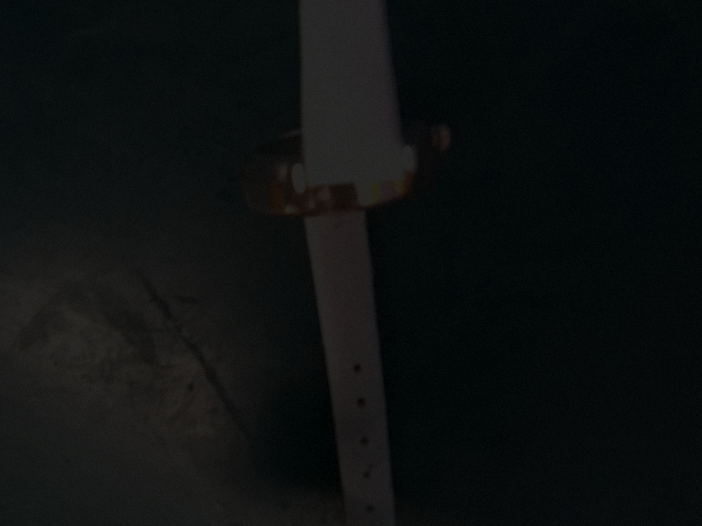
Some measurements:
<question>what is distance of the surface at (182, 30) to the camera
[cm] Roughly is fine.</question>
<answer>11 centimetres</answer>
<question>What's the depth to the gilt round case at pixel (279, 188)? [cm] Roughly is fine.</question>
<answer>9 centimetres</answer>
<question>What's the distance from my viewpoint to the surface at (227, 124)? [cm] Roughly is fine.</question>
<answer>11 centimetres</answer>
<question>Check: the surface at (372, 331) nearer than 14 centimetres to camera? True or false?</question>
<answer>True</answer>
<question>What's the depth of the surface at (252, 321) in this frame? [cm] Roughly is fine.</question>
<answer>11 centimetres</answer>
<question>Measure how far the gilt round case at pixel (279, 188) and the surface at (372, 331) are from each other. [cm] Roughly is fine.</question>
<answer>4 centimetres</answer>
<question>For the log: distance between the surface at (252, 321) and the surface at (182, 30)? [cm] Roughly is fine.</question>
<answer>6 centimetres</answer>
